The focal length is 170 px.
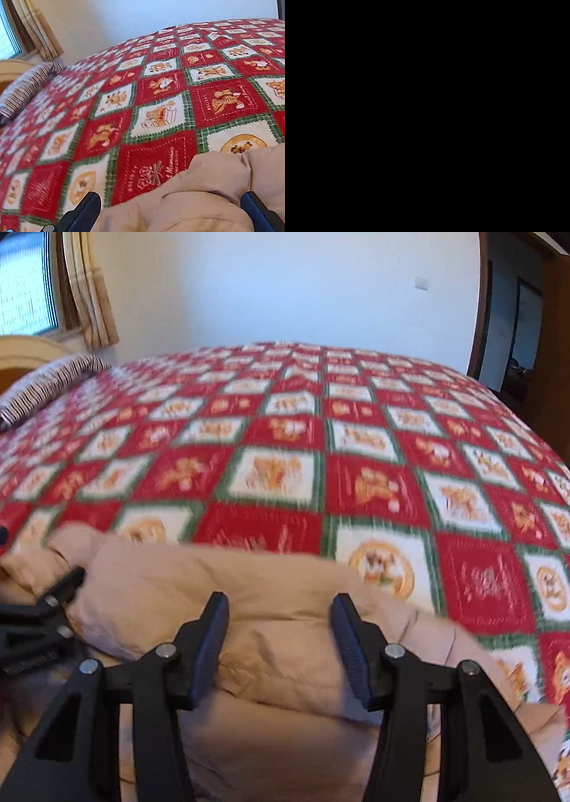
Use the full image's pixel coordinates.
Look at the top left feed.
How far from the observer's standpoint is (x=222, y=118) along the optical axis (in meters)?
0.181

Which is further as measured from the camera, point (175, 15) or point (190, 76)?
point (175, 15)

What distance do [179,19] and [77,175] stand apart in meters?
1.796

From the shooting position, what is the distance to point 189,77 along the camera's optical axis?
29.4 cm

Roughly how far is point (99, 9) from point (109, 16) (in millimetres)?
162

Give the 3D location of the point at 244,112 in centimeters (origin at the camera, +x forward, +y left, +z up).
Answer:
(17.4, -12.0, 0.8)

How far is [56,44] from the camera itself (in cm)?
145.4

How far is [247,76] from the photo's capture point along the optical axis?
23.3 cm

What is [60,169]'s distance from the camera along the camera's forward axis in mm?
227

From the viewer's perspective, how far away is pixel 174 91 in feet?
0.893

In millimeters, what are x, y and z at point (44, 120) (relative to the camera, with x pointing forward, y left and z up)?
(440, 295, 1)

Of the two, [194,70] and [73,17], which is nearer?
[194,70]

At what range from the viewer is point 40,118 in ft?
1.551

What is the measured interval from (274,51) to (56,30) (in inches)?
74.04

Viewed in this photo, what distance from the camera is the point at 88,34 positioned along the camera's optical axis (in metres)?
1.700

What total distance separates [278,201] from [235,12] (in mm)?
1979

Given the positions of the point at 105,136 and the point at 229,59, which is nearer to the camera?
the point at 105,136
